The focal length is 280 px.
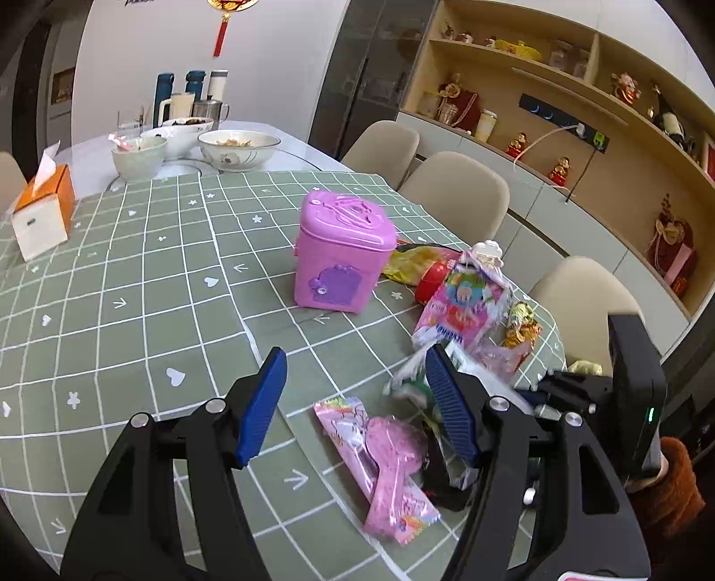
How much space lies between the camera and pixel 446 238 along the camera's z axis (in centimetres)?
48.0

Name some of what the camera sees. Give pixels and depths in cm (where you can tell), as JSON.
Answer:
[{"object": "green checked tablecloth", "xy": [134, 291], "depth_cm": 20.0}, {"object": "orange tissue box", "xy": [43, 210]}, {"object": "pink toy bin", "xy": [343, 254], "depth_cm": 21.4}, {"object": "pink wrapper", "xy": [384, 452], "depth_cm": 16.2}]

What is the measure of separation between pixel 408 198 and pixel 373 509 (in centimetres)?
102.1

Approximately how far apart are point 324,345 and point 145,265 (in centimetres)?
20.9

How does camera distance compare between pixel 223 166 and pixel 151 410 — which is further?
pixel 223 166

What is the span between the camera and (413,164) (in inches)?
46.44

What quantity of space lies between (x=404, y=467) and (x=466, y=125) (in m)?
1.548

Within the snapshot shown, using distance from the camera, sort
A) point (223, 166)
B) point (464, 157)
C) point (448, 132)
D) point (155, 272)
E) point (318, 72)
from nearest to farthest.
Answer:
point (155, 272) → point (223, 166) → point (464, 157) → point (448, 132) → point (318, 72)

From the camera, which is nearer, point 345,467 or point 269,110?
point 345,467

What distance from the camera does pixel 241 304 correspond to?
0.773 ft

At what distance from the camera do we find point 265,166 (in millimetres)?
527

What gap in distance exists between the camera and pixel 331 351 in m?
0.227

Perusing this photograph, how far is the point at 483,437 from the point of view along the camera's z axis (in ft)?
0.206

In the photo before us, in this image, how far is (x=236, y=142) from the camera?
50.1 centimetres

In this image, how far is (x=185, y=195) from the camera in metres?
0.350

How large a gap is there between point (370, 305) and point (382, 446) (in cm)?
15.0

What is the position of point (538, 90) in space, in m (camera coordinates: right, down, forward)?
(0.887, -0.939, 0.843)

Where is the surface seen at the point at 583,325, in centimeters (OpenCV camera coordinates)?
(45.9, 8.0, 40.4)
